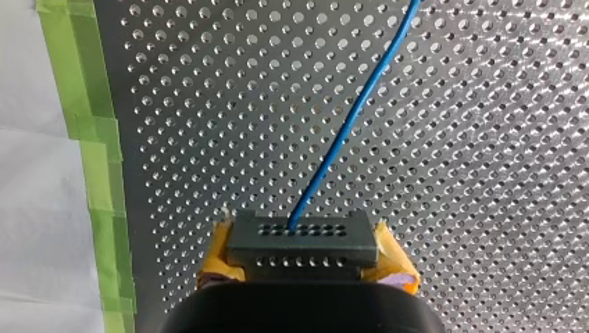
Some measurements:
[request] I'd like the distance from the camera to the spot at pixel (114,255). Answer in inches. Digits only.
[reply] 19.1
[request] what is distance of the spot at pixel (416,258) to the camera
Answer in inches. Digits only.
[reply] 18.7
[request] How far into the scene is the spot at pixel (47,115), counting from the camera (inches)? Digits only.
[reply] 16.1
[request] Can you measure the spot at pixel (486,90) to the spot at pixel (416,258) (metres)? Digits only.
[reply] 0.198
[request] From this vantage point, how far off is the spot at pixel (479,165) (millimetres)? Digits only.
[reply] 418
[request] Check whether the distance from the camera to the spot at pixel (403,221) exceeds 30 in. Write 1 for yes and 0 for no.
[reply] 0
